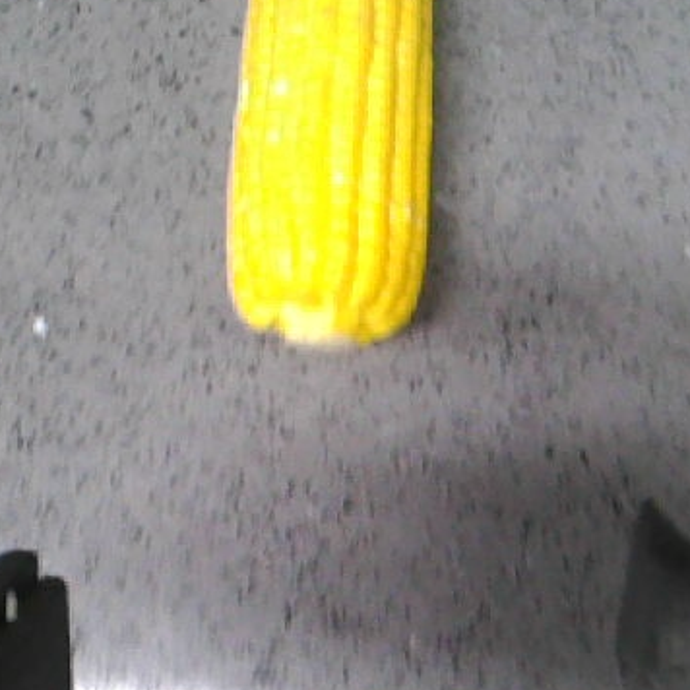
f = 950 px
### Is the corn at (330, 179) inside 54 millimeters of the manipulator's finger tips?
No.

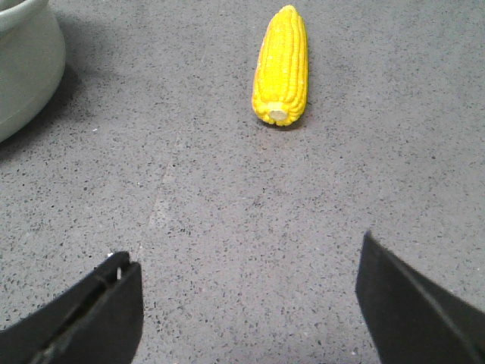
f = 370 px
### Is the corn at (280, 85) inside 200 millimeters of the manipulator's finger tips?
No.

